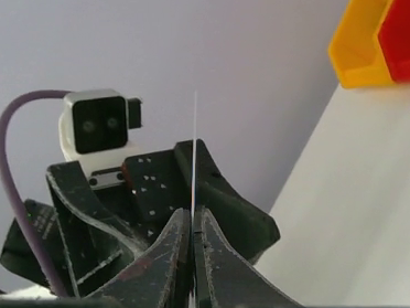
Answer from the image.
Prompt: Say how much deeper the surface at [80, 54] sits than the surface at [76, 204]. Give it in centimetres. Just the number.
Response: 45.2

Prompt: Would you say the surface at [180, 1] sits under 30 cm away from the camera?
Response: No

Prompt: I need to know if the surface at [38, 259] is closer than 18 cm to the camera.
Response: No

Prompt: What's nearer the camera in this picture, the surface at [223, 262] or the surface at [187, 224]?
Response: surface at [223, 262]

Prompt: What's the range from the camera to the surface at [114, 125]? Give it in centimetres. Just the number.
Response: 32.2

Prompt: Tell me how far it is between the surface at [38, 259] and the surface at [80, 54]. Give it in centimetres. Just the number.
Response: 46.5

